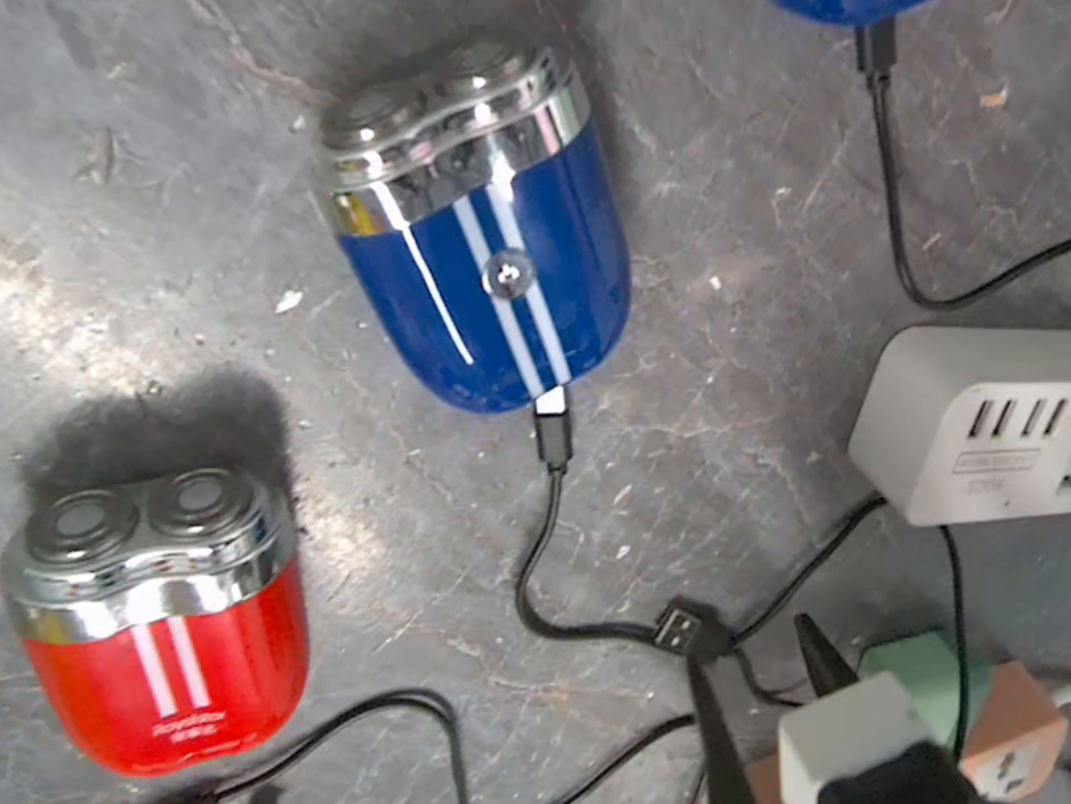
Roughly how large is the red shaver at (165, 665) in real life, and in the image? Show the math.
Real size: about 6.6 cm
Opposite edges: (136, 482), (183, 771)
Apparent size = sqrt((183 - 136)^2 + (771 - 482)^2) = 293 px
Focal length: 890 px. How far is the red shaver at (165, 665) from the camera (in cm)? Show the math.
Depth = focal length * real size / apparent size = 890 * 6.6 / 293 = 20.0 cm
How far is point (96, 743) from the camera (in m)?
0.198
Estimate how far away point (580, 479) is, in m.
0.254
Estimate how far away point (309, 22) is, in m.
0.174
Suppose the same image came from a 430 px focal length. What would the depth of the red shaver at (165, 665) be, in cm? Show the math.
Depth = focal length * real size / apparent size = 430 * 6.6 / 293 = 9.7 cm
